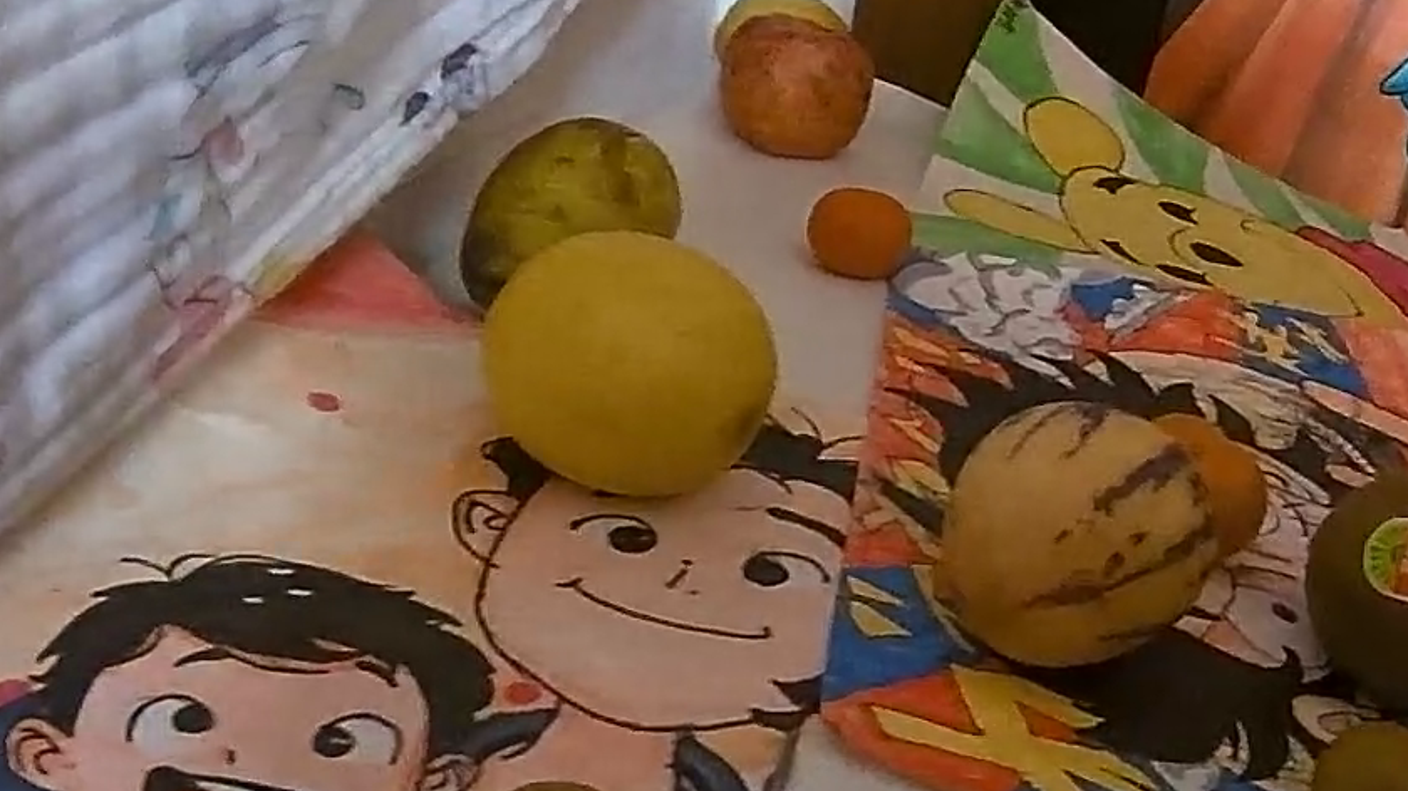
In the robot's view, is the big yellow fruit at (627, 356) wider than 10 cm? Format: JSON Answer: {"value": false}
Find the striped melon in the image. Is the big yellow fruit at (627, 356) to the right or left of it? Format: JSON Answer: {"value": "left"}
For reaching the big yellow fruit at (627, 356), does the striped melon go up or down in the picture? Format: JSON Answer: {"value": "up"}
